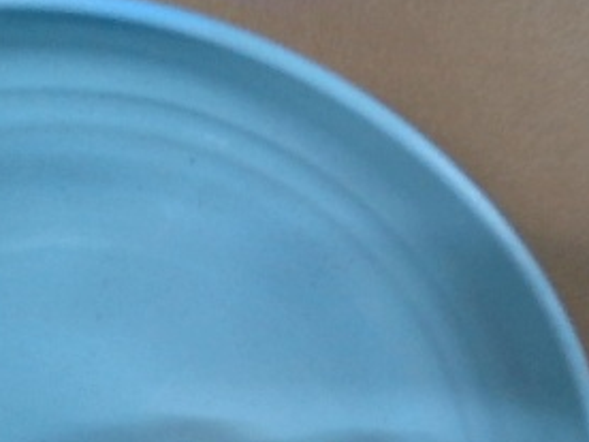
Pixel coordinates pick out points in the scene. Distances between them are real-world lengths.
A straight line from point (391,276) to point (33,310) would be 0.07 m long.
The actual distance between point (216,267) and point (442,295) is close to 0.04 m.
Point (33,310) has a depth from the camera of 0.16 m.
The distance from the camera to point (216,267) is 0.16 m.
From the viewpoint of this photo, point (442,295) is 0.15 m away.
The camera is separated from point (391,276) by 0.16 m.
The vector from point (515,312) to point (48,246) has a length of 0.09 m.
